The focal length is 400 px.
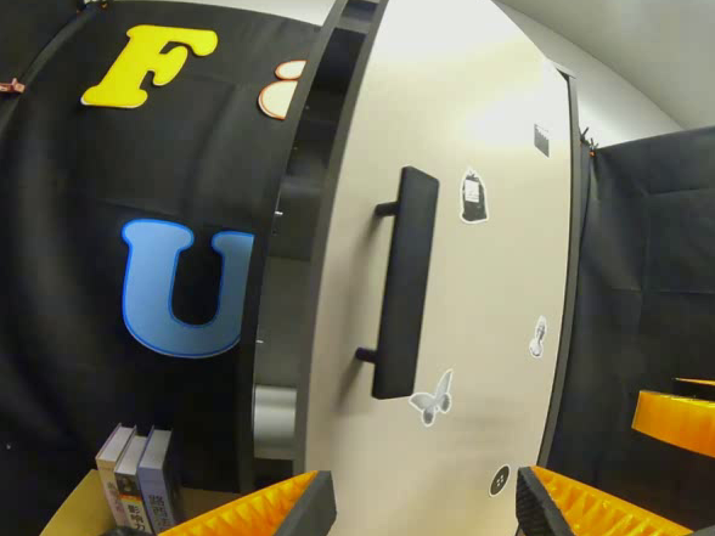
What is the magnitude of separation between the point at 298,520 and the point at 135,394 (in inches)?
29.06

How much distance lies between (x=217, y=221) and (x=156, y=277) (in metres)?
0.18

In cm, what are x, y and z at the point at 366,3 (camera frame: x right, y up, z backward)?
(-0.8, 36.4, -36.8)

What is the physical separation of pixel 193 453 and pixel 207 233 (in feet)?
1.72

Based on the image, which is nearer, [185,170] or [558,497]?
[558,497]

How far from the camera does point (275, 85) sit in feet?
2.87

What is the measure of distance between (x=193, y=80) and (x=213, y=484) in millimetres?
1044

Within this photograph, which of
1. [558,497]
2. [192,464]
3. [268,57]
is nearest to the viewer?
[558,497]

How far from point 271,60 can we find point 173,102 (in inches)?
11.44

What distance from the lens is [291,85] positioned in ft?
2.92

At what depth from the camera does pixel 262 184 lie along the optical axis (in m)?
0.83

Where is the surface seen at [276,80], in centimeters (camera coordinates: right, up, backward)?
(-22.5, 53.9, -87.7)

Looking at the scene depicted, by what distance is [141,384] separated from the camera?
0.68 meters

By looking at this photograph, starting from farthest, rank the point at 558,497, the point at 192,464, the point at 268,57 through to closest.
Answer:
the point at 268,57 > the point at 192,464 > the point at 558,497

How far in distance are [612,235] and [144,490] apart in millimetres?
1266

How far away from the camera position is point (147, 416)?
2.186 feet

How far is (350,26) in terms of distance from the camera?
1.330 ft

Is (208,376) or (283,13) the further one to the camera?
(283,13)

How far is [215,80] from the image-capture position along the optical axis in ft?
2.67

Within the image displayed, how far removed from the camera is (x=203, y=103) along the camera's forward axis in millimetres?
799

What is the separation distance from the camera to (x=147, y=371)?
26.98 inches

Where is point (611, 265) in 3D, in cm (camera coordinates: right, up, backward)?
(71.2, 1.7, -93.4)
